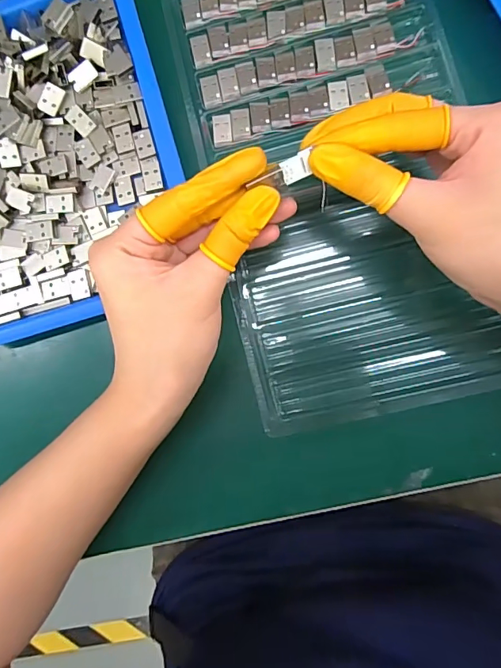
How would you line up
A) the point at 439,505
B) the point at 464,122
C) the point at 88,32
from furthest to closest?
the point at 439,505, the point at 88,32, the point at 464,122

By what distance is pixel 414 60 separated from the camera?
0.872ft

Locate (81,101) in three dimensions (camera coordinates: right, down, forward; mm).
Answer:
(-108, -149, 267)

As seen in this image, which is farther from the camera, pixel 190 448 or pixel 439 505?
pixel 439 505

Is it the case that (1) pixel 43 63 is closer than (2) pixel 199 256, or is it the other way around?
(2) pixel 199 256

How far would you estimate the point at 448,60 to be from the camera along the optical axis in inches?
10.49

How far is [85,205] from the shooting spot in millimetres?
277

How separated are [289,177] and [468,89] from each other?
0.153 m

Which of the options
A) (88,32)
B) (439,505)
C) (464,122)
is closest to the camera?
(464,122)

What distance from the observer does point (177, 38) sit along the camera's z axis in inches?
10.79

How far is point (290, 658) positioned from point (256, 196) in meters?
0.282

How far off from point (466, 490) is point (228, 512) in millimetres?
268

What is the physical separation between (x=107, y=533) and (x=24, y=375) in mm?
111

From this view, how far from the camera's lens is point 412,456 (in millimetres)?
285

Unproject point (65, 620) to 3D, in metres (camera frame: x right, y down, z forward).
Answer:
(-0.444, 0.663, 1.169)

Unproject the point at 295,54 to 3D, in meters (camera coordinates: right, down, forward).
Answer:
(0.028, -0.177, 0.267)

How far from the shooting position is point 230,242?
0.658 ft

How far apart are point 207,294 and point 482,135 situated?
5.14 inches

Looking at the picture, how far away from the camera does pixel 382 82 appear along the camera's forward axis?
0.867 ft

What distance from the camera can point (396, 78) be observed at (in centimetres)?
26.5

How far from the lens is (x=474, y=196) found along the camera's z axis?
7.29 inches

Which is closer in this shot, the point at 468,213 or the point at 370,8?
the point at 468,213

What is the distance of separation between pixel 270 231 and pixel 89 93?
0.530 feet
